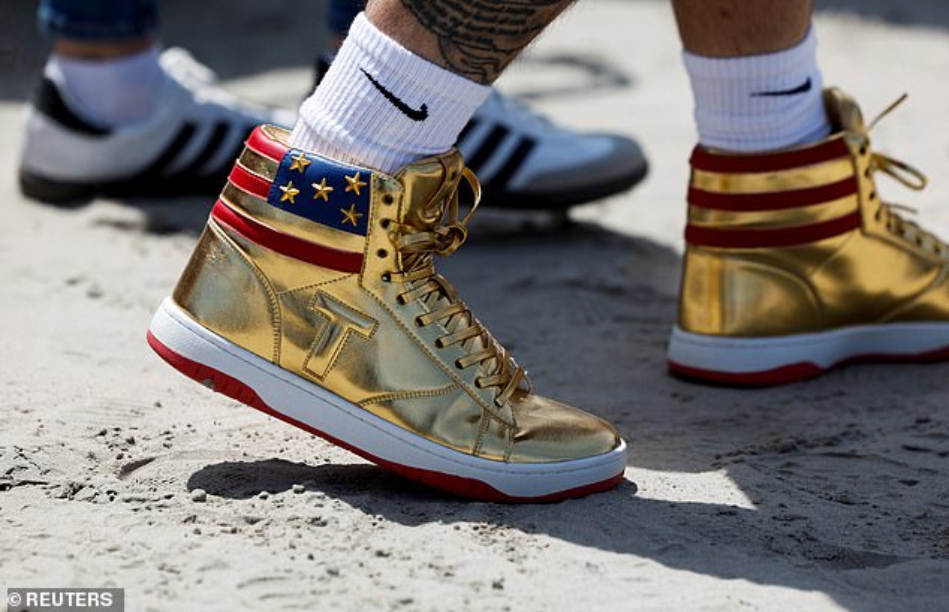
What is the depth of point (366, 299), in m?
1.780
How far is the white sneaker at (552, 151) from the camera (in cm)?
237.6
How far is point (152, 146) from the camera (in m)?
2.459
